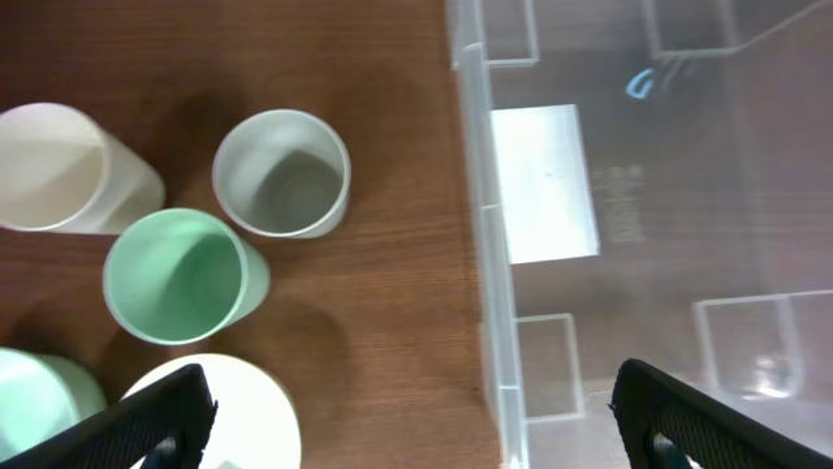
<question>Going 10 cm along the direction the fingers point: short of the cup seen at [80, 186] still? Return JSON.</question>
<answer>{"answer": true}</answer>
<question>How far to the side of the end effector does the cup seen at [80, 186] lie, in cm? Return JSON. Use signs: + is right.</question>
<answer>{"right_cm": -24.3}</answer>
